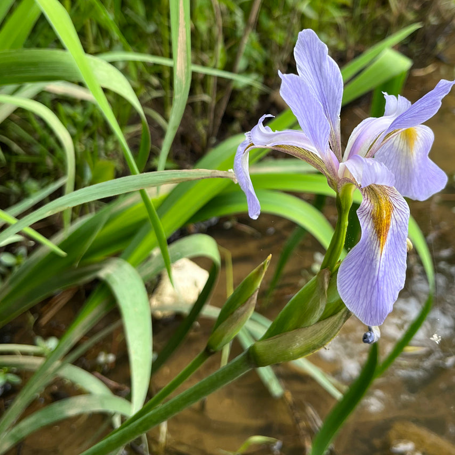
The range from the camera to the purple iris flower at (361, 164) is 11.0 inches.
